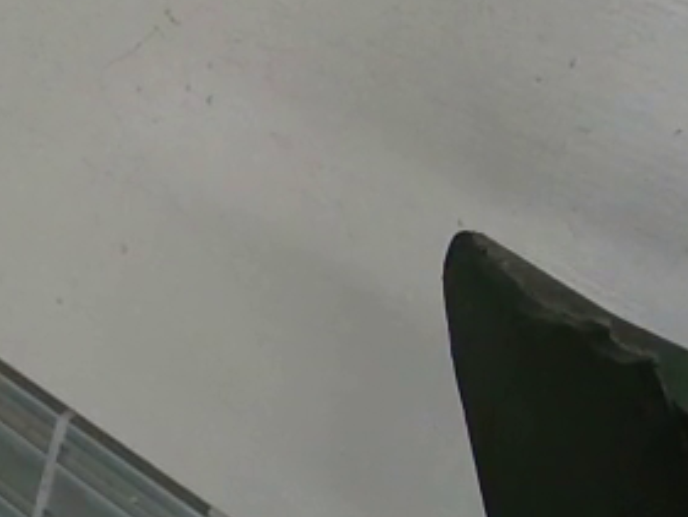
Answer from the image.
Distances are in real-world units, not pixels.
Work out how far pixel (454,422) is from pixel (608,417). approx 22.8 centimeters
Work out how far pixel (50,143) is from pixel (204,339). approx 9.7 centimeters
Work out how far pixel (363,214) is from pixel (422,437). approx 7.4 centimeters
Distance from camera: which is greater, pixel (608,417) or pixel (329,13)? It's pixel (329,13).
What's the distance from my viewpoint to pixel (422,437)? 32.3 centimeters.
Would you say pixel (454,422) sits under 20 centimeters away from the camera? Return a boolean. false
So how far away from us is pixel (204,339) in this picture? 34.7 centimeters or so.
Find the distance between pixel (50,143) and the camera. Somewhere near 35.9 centimeters.
